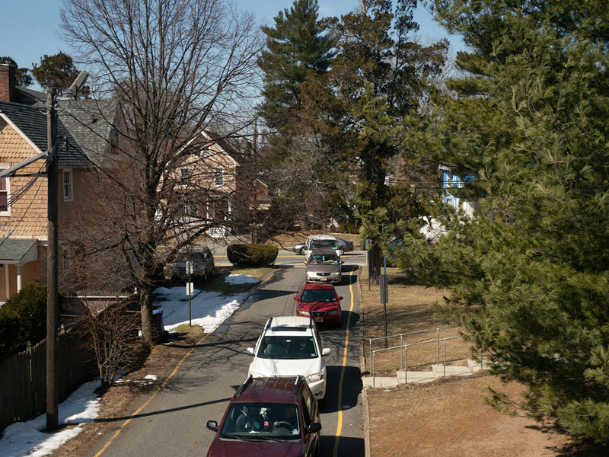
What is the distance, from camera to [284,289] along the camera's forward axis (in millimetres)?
30781

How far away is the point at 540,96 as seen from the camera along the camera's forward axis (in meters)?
7.44

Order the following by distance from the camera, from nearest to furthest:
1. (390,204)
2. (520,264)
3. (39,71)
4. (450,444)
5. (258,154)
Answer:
(520,264) → (450,444) → (258,154) → (390,204) → (39,71)

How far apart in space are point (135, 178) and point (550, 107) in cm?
1450

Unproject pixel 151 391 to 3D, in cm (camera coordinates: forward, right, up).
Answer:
(1577, -420, -447)

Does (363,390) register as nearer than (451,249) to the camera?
No

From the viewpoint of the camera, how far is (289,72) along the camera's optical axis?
50.2 m

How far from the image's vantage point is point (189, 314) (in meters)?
22.4

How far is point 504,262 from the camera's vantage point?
721cm

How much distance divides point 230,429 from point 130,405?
612 cm

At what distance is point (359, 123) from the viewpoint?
91.4 ft

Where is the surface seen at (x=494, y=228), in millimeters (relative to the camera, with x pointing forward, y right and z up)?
(8719, 2872, -6)

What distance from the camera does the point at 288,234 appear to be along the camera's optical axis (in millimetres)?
18734

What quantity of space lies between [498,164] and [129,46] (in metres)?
14.4

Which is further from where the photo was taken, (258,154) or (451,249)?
(258,154)

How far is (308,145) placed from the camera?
31.9 m

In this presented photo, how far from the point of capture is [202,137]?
68.4ft

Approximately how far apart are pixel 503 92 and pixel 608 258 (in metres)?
3.11

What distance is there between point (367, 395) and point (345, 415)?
1.08m

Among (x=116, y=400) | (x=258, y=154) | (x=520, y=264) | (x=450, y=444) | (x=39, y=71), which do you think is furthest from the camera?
(x=39, y=71)

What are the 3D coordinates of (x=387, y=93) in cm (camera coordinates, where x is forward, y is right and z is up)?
(2839, 411, 665)

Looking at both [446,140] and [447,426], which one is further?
[447,426]

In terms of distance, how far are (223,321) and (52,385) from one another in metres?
11.3
